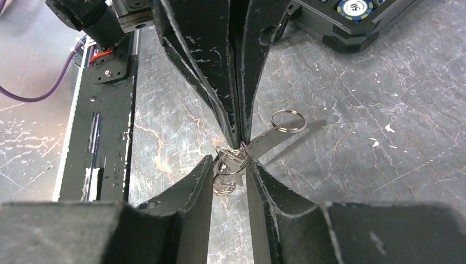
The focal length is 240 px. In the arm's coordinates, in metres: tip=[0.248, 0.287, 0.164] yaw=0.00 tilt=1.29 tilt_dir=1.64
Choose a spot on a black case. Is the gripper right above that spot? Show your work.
Black case: at (347, 35)
Spot straight below the gripper: (259, 194)
Offset right in the picture ≈ 0.119 m
Offset up in the picture ≈ 0.171 m
Picture right, in the arm's axes = (cos(yaw), sin(yaw)) = (cos(0.00), sin(0.00)) = (1.000, 0.000)
Picture up, in the arm's axes = (-sin(yaw), cos(yaw)) = (0.000, 1.000)
Move = offset right × picture right + offset up × picture up = 0.119 × (1.000, 0.000) + 0.171 × (0.000, 1.000) = (0.119, 0.171) m
Target = tip + move = (0.248, 0.287) + (0.119, 0.171) = (0.367, 0.458) m
Distance to move = √(0.119² + 0.171²) = 0.208 m
Lined up (within 0.02 m)? 0.208 ≥ 0.02, so no
